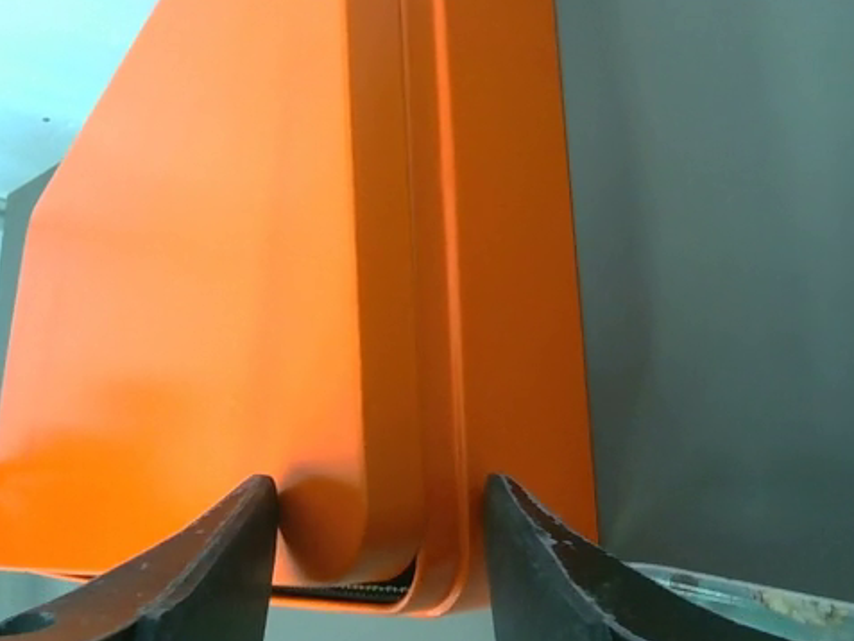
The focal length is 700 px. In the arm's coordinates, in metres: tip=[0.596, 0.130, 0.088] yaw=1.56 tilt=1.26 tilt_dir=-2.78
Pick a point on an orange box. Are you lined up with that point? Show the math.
Orange box: pixel (299, 271)
Going straight down, the gripper lands at: (379, 489)
Offset right in the picture ≈ -0.007 m
Offset up in the picture ≈ 0.046 m
Picture right, in the arm's axes = (cos(yaw), sin(yaw)) = (cos(1.56), sin(1.56)) = (0.011, 1.000)
Picture up, in the arm's axes = (-sin(yaw), cos(yaw)) = (-1.000, 0.011)
Move = offset right * picture right + offset up * picture up = -0.007 * (0.011, 1.000) + 0.046 * (-1.000, 0.011) = (-0.046, -0.006) m
Goal = tip + move = (0.596, 0.130) + (-0.046, -0.006) = (0.550, 0.124) m
Length of the move = sqrt((-0.046)^2 + (-0.006)^2) = 0.046 m
Lined up (within 0.02 m)? 0.046 >= 0.02, so no
